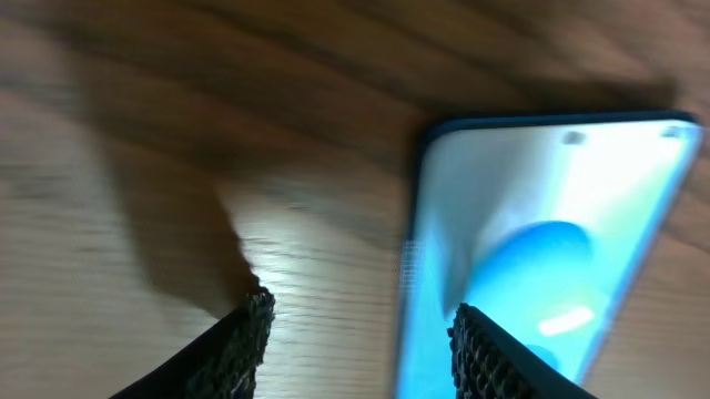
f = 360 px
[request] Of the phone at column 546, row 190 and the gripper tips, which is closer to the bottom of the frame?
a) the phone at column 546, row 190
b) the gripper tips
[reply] b
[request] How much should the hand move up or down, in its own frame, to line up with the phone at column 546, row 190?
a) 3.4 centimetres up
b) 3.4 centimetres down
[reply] a
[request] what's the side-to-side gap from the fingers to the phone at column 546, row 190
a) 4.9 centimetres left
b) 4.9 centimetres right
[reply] b
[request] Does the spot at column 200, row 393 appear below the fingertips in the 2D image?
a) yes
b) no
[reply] a
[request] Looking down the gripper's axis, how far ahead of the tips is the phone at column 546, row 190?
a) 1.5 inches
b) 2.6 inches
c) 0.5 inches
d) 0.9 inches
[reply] c
